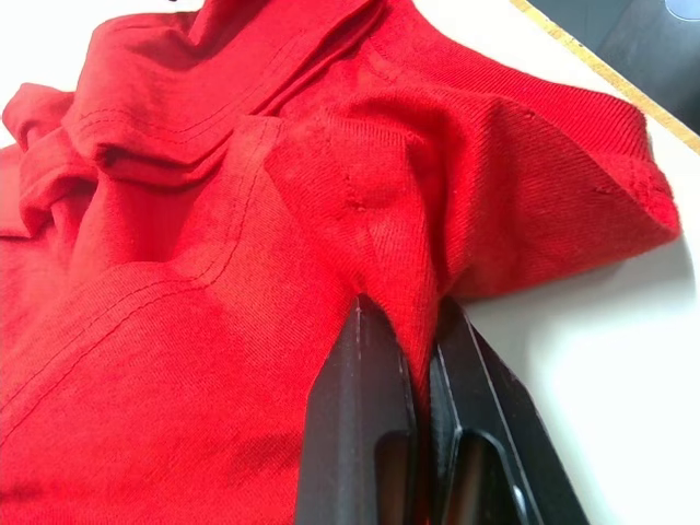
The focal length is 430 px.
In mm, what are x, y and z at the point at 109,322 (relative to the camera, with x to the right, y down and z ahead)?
(-58, 15, 103)

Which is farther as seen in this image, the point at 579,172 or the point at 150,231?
the point at 150,231

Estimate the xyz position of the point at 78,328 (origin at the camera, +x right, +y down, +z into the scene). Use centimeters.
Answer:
(-6.7, 1.7, 10.6)

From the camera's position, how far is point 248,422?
0.087 metres

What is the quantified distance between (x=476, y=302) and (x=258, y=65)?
11.9 centimetres

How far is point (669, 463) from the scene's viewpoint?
79mm

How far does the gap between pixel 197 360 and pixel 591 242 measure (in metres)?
0.086

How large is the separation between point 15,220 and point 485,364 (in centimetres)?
17.9

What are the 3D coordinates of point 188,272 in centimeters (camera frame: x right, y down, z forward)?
(-4.4, 0.3, 11.6)

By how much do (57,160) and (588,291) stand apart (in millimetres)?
167

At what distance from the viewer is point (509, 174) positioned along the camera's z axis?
0.258 ft

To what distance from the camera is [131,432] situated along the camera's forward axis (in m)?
0.091

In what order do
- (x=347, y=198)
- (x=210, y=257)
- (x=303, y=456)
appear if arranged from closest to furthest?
(x=303, y=456)
(x=347, y=198)
(x=210, y=257)

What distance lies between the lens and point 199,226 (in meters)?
0.131

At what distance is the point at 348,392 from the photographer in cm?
6.3

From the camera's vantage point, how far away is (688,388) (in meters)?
0.082

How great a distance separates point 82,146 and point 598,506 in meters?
0.165

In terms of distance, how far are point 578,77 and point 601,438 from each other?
0.096m

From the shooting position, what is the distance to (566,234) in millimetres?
82

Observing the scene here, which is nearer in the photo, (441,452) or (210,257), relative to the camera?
(441,452)

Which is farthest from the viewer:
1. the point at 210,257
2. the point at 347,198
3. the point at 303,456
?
the point at 210,257

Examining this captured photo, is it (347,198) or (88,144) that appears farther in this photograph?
(88,144)

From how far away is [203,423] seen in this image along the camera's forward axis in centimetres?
8.8
